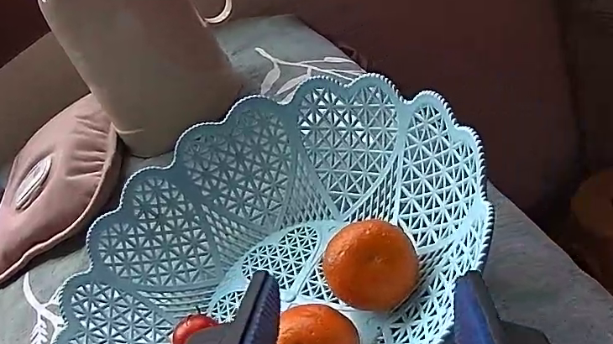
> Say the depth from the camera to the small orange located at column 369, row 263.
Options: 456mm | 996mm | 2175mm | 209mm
209mm
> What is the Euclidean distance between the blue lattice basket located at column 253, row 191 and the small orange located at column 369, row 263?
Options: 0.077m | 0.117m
0.117m
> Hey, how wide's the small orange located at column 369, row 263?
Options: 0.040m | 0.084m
0.040m
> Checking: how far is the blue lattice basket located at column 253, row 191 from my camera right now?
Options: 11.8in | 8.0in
11.8in
